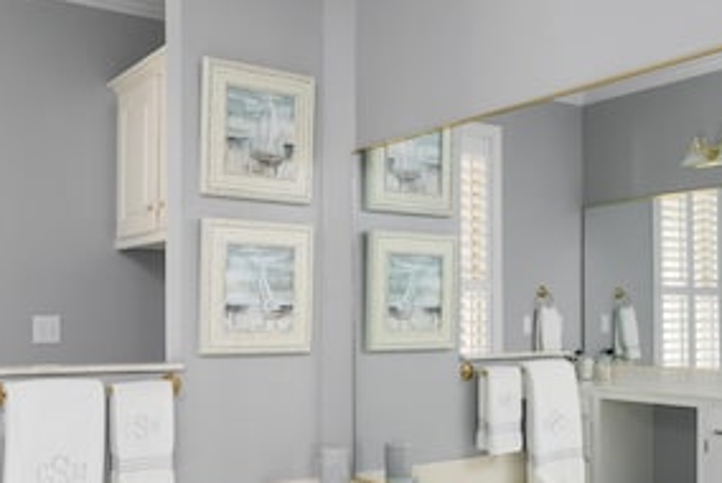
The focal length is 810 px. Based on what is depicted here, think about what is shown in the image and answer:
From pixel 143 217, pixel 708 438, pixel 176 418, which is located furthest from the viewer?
pixel 143 217

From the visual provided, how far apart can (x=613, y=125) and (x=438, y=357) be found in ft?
2.95

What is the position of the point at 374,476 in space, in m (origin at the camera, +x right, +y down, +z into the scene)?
(0.04, 0.82, 2.83)

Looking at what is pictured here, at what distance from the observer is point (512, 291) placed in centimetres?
261

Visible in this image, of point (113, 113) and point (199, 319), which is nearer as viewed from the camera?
point (199, 319)

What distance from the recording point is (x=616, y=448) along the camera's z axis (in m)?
2.28

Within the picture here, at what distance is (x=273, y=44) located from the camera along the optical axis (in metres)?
2.84

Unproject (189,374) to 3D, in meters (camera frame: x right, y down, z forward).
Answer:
(-0.57, 0.44, 2.58)

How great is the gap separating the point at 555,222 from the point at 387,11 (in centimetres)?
92

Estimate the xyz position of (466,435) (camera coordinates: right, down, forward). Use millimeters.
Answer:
(319, 623, 2643)

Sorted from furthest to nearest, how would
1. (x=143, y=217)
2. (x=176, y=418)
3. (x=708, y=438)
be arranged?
(x=143, y=217) → (x=176, y=418) → (x=708, y=438)

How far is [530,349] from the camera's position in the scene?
257 cm

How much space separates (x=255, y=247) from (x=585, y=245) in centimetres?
100

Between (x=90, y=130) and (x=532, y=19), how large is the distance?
1892 millimetres

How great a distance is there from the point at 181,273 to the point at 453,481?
110 centimetres

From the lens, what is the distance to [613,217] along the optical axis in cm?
241

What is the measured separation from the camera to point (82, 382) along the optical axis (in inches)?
91.4

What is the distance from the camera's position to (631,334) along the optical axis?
7.64ft

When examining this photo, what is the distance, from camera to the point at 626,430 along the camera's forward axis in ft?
7.44

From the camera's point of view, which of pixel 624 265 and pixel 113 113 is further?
pixel 113 113

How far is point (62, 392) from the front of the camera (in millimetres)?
2270

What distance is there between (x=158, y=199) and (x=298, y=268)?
0.63 metres
